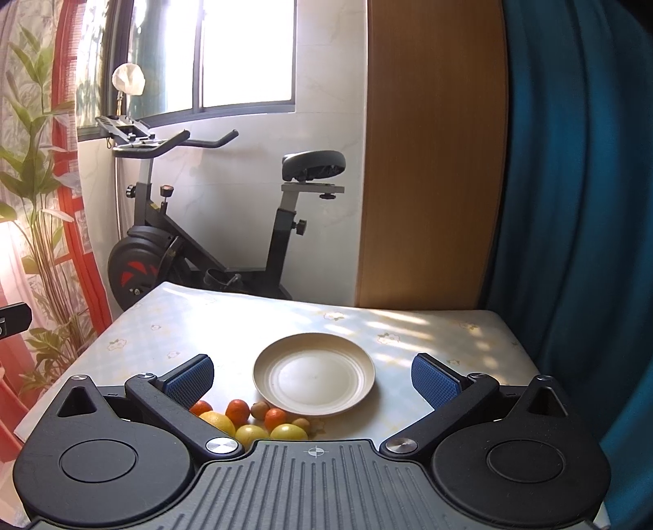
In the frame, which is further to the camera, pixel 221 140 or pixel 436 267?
pixel 221 140

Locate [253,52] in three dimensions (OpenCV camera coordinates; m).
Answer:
(-0.277, -1.080, 1.085)

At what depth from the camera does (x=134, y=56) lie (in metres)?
1.082

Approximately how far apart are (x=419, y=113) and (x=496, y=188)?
0.791ft

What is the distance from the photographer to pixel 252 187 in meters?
1.256

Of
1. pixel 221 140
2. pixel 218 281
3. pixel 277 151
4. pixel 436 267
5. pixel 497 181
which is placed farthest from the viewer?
pixel 277 151

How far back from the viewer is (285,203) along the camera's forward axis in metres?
0.985

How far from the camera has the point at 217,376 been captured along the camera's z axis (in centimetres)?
49.7

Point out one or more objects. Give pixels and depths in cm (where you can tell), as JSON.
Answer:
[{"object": "wooden panel", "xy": [432, 163], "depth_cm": 57.1}, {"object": "blue curtain", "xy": [571, 204]}, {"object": "cream plate", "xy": [313, 374], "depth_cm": 50.4}, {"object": "exercise bike", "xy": [190, 240], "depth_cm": 108.7}, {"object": "flowered table", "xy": [228, 326], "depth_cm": 63.3}]

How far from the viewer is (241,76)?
3.784 ft

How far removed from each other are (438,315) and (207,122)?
1185 mm

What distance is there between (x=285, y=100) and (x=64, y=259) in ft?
3.630

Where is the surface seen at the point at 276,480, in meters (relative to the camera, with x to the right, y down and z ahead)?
(-0.007, 0.036, 0.048)

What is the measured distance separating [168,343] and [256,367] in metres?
0.217

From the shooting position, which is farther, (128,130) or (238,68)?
(238,68)

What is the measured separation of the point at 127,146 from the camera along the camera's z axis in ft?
2.470

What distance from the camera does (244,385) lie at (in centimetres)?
48.0

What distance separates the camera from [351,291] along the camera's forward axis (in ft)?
4.623
